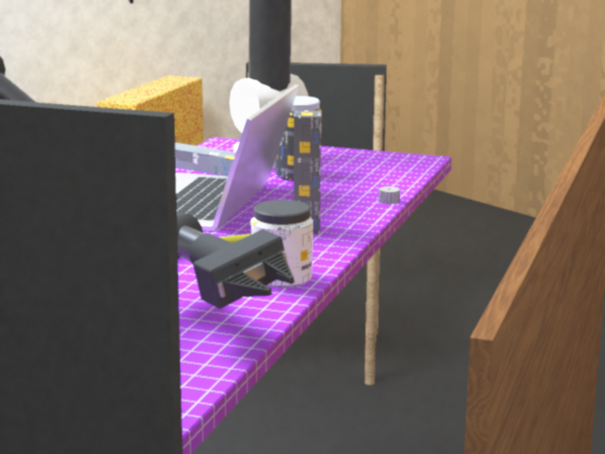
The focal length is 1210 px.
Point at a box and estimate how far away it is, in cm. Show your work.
Pixel: (308, 162)
Edge pixels: (294, 172), (320, 172)
Apparent span = 320 - 294 = 26 px
Real span: about 4.0 cm
Depth = focal length * real span / apparent span = 1210 * 4.0 / 26 = 186.2 cm
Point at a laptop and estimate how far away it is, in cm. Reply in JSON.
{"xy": [244, 168], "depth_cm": 195.5}
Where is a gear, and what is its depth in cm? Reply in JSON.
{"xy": [388, 195], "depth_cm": 208.7}
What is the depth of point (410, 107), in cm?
553.0
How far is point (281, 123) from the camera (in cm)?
211.3
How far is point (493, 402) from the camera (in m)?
1.102
